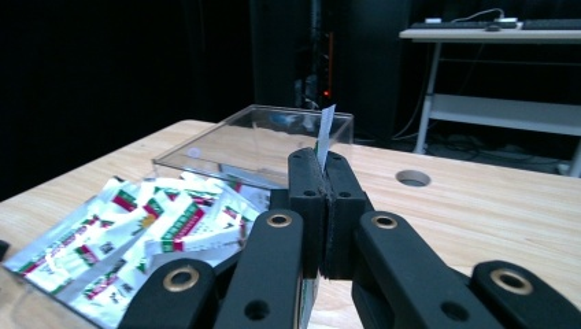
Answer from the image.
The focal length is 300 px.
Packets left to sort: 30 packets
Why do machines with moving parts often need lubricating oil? Oil reduces friction between the moving parts, so they wear less and run cooler.
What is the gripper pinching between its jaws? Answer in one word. Packet
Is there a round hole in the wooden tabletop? Yes, there is.
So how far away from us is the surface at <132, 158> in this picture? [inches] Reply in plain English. From where the picture was taken, the surface at <132, 158> is about 22.0 in away.
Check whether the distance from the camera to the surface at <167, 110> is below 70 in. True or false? True.
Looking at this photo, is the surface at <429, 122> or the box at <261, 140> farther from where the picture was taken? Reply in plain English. Between the box at <261, 140> and the surface at <429, 122>, the one that lies farther from the camera is the surface at <429, 122>.
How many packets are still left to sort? 30 packets
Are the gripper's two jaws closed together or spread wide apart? Closed together
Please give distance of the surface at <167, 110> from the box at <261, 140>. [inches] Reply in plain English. Measured point to point, the surface at <167, 110> and the box at <261, 140> are 38.2 in apart.
